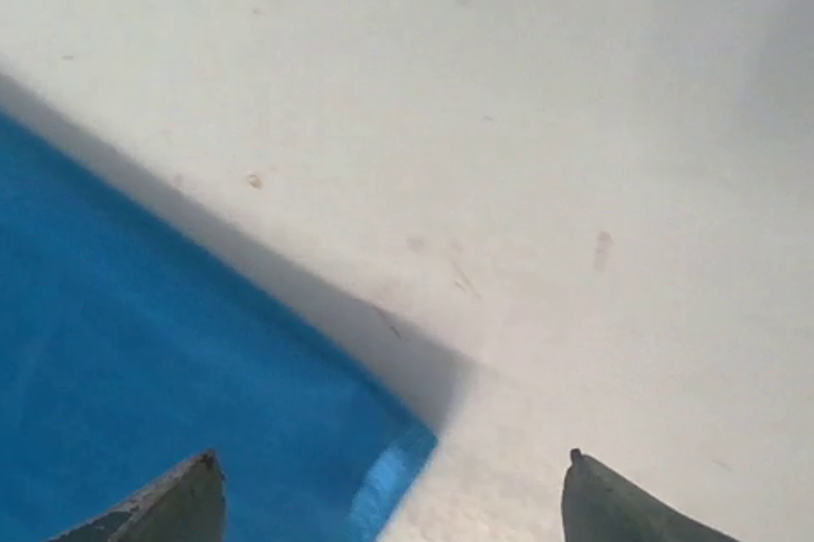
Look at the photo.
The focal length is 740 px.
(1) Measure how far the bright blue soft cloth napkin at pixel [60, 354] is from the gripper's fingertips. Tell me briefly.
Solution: The bright blue soft cloth napkin at pixel [60, 354] sits 18.5 cm from the gripper's fingertips.
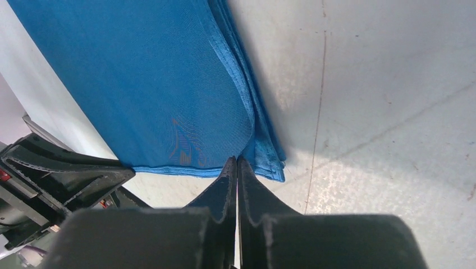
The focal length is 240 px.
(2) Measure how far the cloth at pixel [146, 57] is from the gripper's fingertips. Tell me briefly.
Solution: The cloth at pixel [146, 57] sits 10.4 cm from the gripper's fingertips.
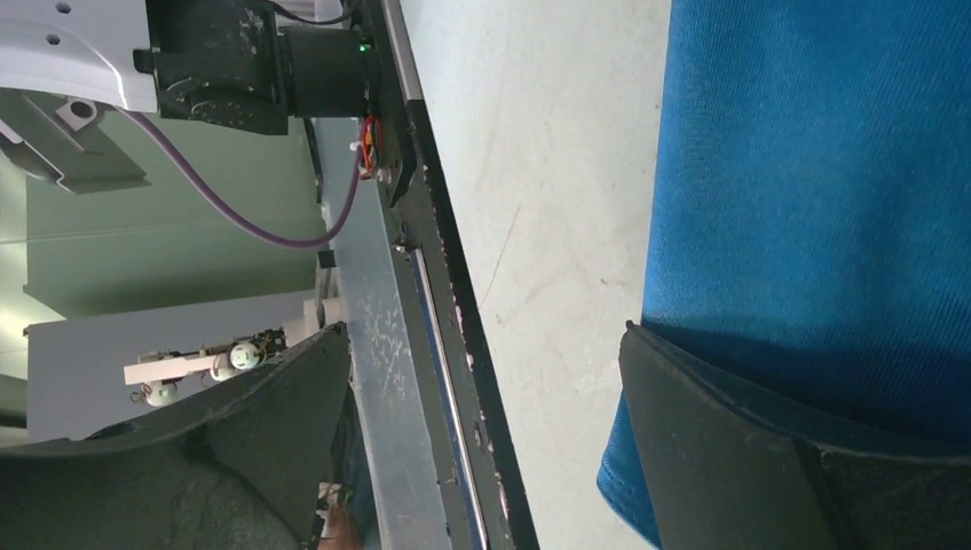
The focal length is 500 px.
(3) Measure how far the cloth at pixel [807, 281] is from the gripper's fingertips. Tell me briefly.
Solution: The cloth at pixel [807, 281] sits 8.5 cm from the gripper's fingertips.
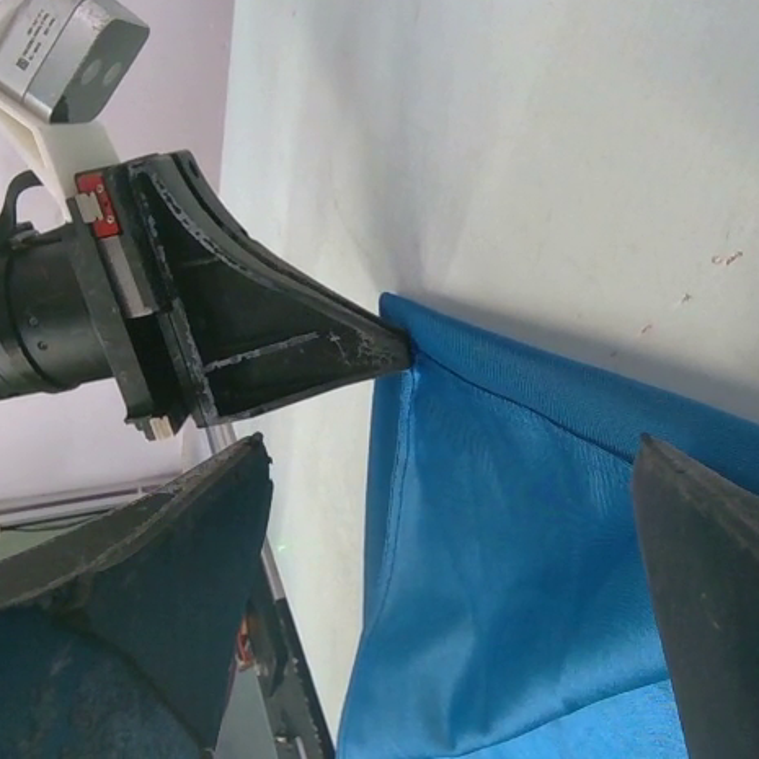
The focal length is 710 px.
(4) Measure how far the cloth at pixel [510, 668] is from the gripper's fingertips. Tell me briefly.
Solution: The cloth at pixel [510, 668] sits 11.2 cm from the gripper's fingertips.
